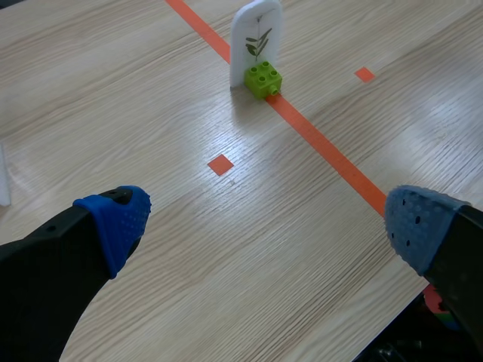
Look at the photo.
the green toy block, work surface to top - 2.1 cm.
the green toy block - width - 3.4 cm.
